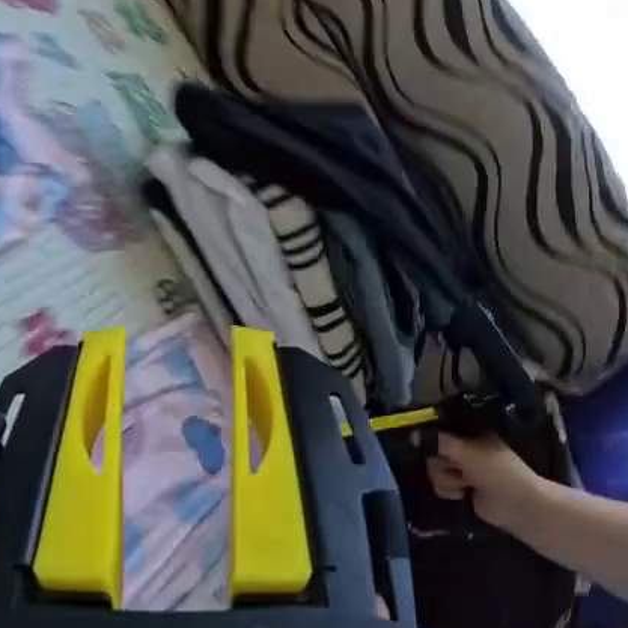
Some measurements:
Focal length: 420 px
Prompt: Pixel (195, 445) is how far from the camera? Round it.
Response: Along the camera's viewing axis, pixel (195, 445) is 14 inches out.

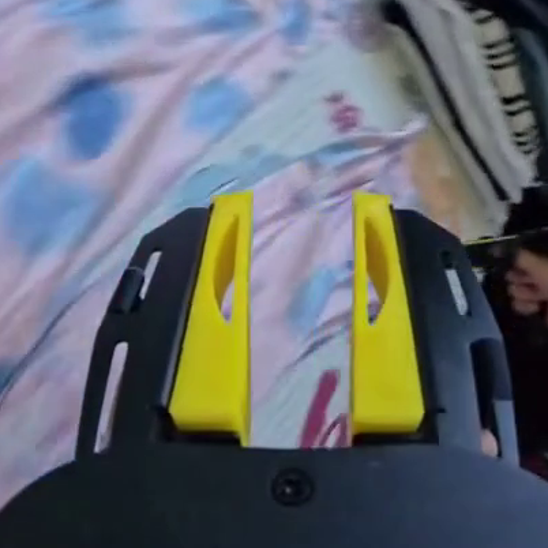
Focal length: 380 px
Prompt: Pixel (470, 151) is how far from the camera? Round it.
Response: Along the camera's viewing axis, pixel (470, 151) is 20 inches out.

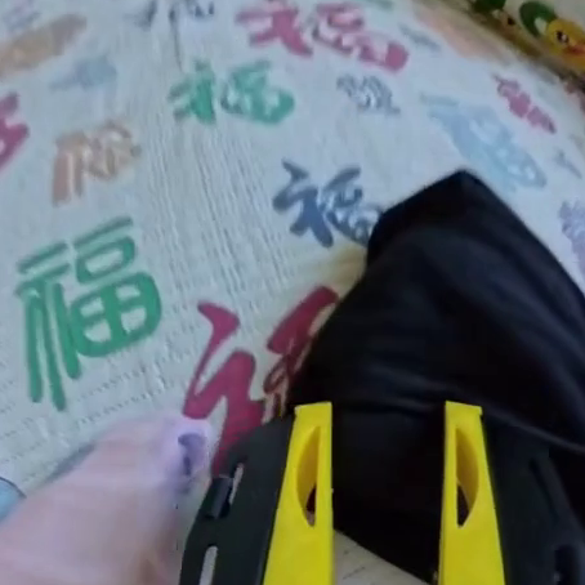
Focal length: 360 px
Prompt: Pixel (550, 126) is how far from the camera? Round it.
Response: Along the camera's viewing axis, pixel (550, 126) is 18 inches out.

